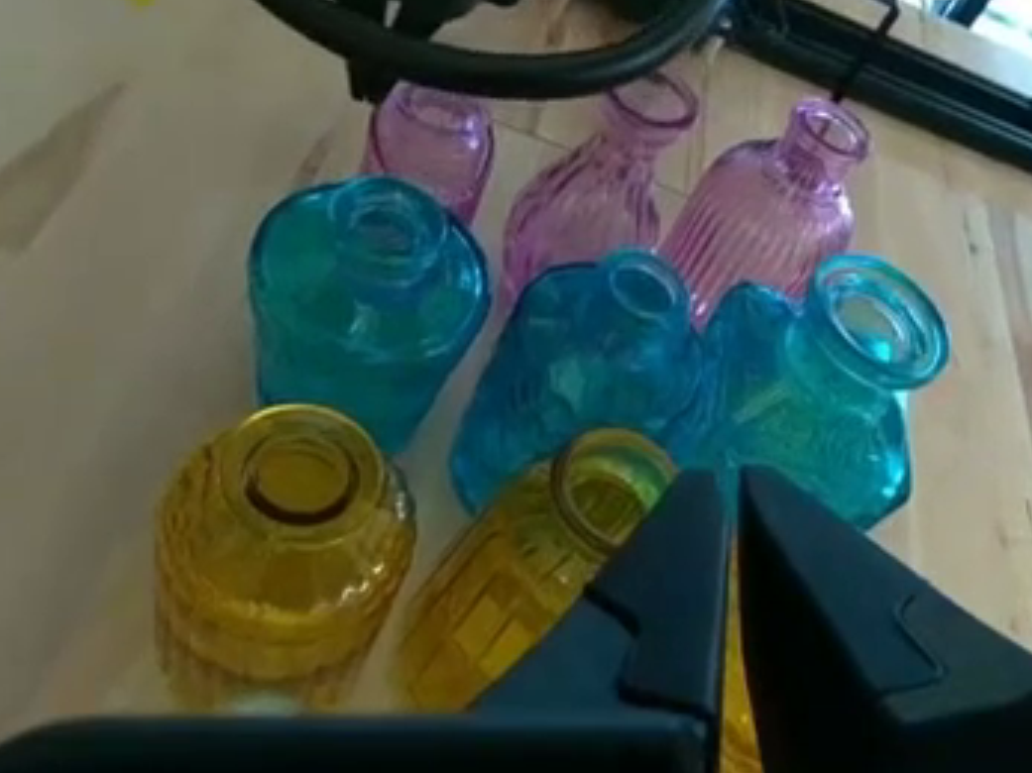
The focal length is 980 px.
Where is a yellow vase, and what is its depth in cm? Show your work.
Location: (284, 518)
Edge pixels: (156, 560), (411, 554)
Span in the image = √((411 - 156)² + (560 - 554)²) = 255 px
Physical span ≈ 5.8 cm
Distance from the camera = focal length × physical span / span in the image = 980 × 5.8 / 255 = 22.3 cm
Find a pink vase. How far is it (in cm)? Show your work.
Location: (581, 212)
Edge pixels: (559, 160), (656, 243)
Span in the image = √((656 - 559)² + (243 - 160)²) = 128 px
Physical span ≈ 4.9 cm
Distance from the camera = focal length × physical span / span in the image = 980 × 4.9 / 128 = 37.5 cm
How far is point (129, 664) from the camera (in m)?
0.30
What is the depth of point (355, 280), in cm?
27.6
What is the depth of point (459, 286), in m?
0.29
